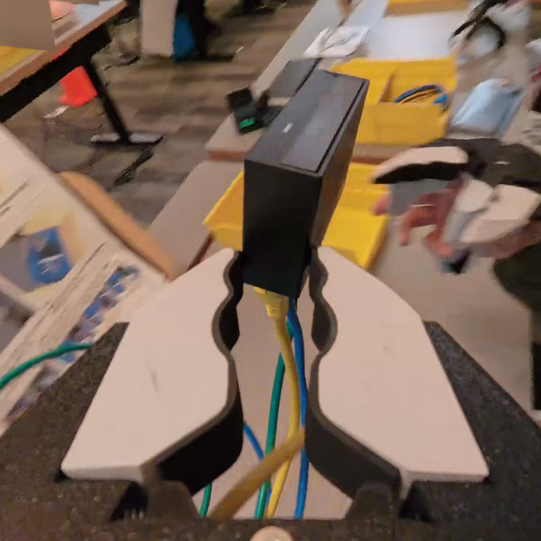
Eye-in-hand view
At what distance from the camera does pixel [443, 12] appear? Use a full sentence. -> The distance from the camera to pixel [443, 12] is 133.0 cm.
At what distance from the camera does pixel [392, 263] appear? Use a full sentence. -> The distance from the camera to pixel [392, 263] is 69.5 cm.
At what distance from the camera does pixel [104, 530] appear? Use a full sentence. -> The distance from the camera to pixel [104, 530] is 5.1 cm.
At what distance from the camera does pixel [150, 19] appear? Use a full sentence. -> The distance from the camera to pixel [150, 19] is 319.5 cm.
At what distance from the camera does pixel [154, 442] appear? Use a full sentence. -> The distance from the camera to pixel [154, 442] is 6.5 cm.
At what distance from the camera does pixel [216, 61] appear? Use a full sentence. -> The distance from the camera to pixel [216, 61] is 337.4 cm.
